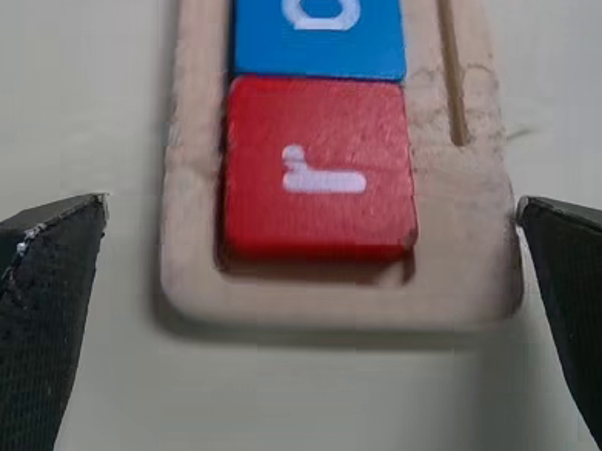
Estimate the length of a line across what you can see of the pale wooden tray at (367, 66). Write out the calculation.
True size ≈ 5.8 cm
Opposite edges: (174, 66), (493, 66)
Apparent size = 493 − 174 = 319 px
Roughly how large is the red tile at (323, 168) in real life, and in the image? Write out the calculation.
True size ≈ 2.9 cm
Opposite edges: (226, 166), (409, 170)
Apparent size = √((409 − 226)² + (170 − 166)²) = 183 px
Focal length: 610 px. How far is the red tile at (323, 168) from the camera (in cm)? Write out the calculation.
Distance = focal length × true size / apparent size = 610 × 2.9 / 183 = 9.7 cm
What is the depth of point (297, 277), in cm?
9.4
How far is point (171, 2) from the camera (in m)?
0.12
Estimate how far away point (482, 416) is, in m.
0.09
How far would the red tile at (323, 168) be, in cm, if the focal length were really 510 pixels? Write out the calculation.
Distance = focal length × true size / apparent size = 510 × 2.9 / 183 = 8.1 cm
